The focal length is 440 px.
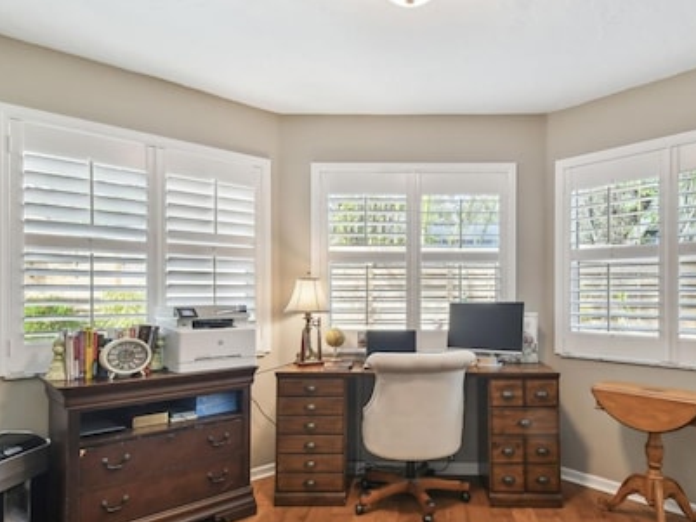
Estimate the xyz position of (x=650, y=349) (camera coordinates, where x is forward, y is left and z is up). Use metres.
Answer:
(2.35, -1.79, -0.52)

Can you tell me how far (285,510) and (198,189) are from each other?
200 centimetres

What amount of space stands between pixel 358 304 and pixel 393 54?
1.58 meters

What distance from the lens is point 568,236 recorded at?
2.79 metres

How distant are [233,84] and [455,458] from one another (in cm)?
281

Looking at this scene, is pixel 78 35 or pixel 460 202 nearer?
pixel 78 35

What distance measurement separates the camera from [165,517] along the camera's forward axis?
2.28m

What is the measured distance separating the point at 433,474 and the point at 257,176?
2.34 m

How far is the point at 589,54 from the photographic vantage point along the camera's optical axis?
223 centimetres

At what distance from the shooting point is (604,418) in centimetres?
253

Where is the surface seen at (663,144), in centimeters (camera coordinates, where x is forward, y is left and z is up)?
(237, -184, 68)

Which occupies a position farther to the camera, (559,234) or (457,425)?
(559,234)

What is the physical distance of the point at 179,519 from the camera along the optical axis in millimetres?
2300

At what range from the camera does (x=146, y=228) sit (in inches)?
110

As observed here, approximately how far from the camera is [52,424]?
2287 mm

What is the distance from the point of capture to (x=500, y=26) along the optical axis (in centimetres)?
206

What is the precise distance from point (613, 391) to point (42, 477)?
2.84 meters

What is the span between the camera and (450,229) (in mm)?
3049

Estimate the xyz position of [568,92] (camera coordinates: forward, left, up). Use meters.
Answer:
(2.66, -1.39, 1.05)

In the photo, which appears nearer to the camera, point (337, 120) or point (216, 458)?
point (216, 458)

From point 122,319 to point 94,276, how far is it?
0.27 metres
